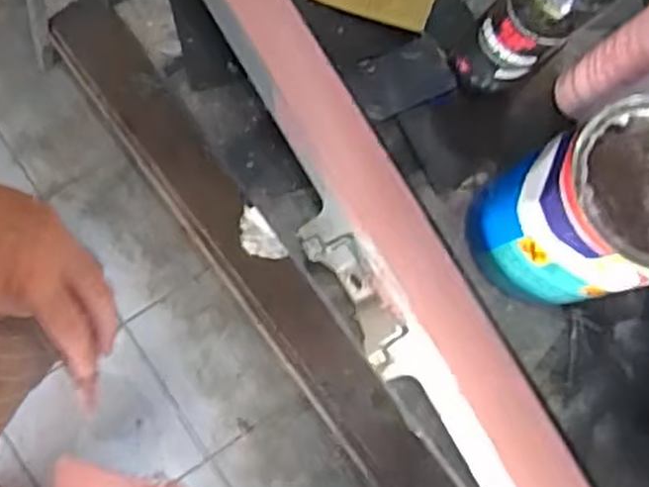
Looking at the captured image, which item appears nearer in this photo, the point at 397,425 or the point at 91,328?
the point at 91,328

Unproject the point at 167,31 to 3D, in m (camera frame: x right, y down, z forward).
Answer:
(-0.193, -0.262, 0.851)

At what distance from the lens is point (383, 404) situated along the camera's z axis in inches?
54.41

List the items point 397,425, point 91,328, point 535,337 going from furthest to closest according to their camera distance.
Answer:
point 397,425
point 535,337
point 91,328

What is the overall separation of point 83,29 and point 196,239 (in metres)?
0.470

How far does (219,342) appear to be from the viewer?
1388 mm

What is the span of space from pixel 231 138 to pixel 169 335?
26.16 inches

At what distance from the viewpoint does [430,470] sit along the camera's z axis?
4.482 ft

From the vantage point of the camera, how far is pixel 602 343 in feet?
3.072

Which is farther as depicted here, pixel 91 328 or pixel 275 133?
pixel 275 133

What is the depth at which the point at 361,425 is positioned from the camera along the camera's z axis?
1392 millimetres

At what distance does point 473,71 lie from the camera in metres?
0.903

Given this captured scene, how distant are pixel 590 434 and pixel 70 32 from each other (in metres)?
1.086

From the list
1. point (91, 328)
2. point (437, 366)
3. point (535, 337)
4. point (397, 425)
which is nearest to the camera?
point (91, 328)

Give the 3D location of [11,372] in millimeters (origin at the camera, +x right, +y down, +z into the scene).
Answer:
(-318, 134, 675)

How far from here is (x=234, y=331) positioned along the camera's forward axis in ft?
4.704

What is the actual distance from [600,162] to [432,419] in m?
0.340

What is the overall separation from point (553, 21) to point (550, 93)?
9.02 inches

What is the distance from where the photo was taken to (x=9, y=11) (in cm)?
142.7

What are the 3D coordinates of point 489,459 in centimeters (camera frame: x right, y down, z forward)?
(16.1, 22.6, 81.0)

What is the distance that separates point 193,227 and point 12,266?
100.1cm

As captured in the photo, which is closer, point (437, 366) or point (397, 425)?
point (437, 366)

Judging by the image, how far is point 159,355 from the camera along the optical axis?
137.0 cm
